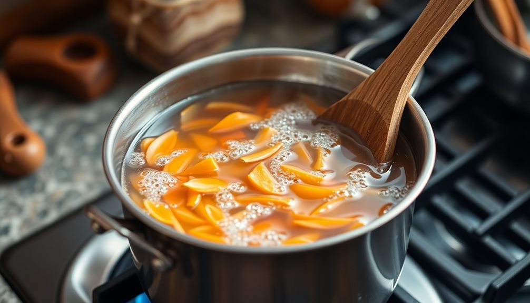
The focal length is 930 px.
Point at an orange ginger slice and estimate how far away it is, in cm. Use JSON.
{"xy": [324, 222], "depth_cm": 56.8}
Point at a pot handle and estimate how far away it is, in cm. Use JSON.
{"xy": [125, 231], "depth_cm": 51.3}
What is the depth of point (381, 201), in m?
0.59
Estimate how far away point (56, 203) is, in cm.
78.3
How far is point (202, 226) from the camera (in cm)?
57.0
